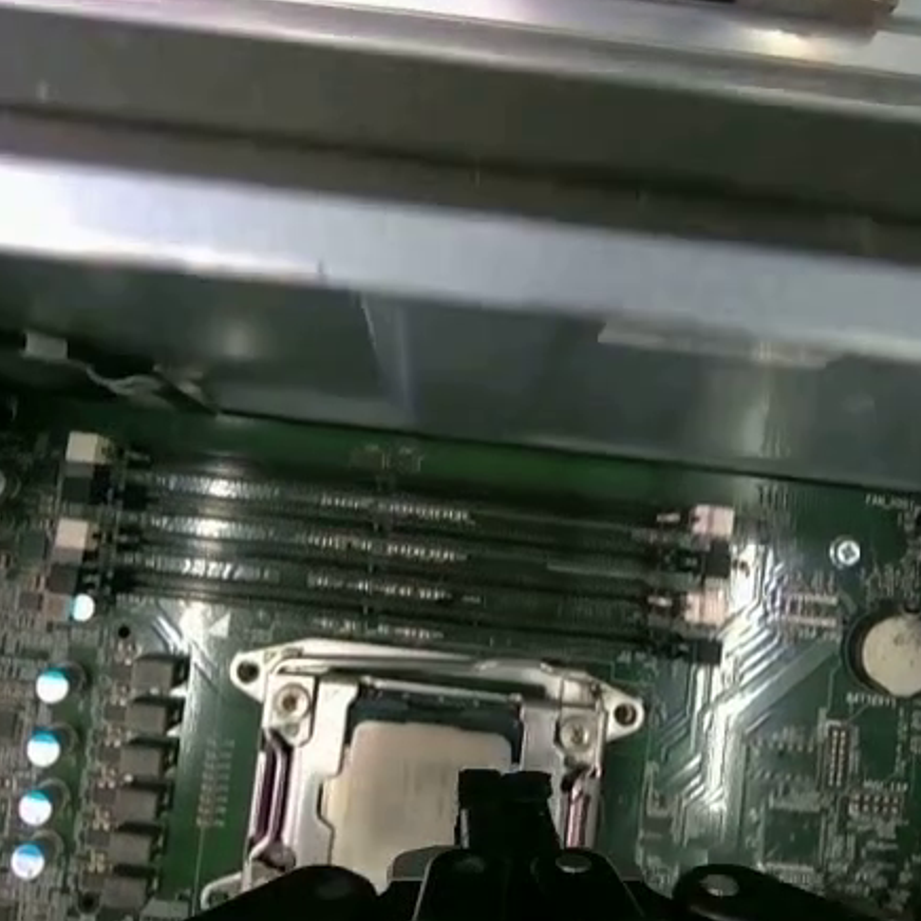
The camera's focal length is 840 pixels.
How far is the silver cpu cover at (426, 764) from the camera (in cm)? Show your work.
Real size: about 8.3 cm
Edges: (258, 764), (600, 764)
Size in pixels = 600 - 258 = 342 px
Depth = focal length * real size / size in pixels = 840 * 8.3 / 342 = 20.4 cm
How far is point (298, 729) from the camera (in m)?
0.204
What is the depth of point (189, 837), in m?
0.203
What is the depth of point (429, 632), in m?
0.207
